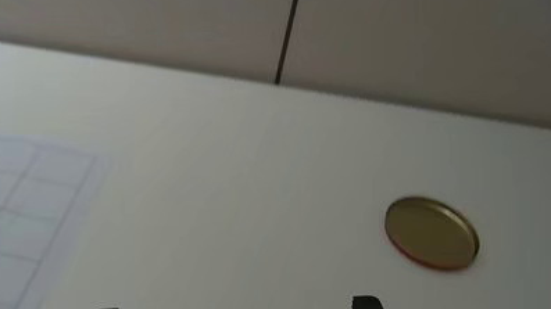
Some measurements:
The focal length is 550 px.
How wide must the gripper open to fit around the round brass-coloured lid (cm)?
6.5 cm
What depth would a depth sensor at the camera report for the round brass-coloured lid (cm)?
37.2 cm
